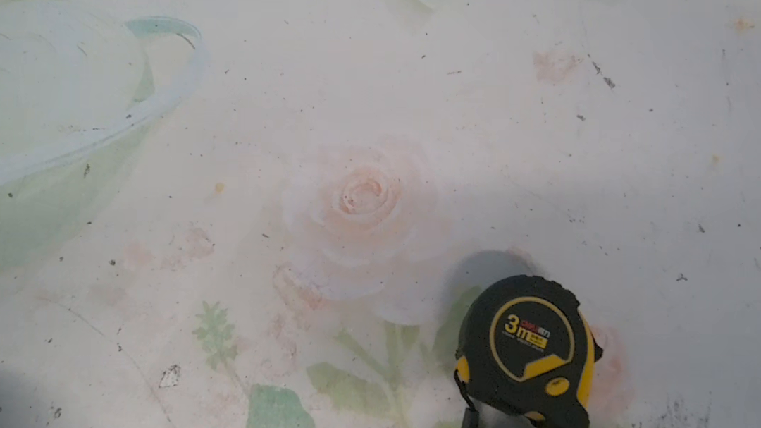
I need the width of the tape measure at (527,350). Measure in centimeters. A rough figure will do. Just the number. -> 6
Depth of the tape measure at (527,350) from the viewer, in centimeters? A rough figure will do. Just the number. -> 22
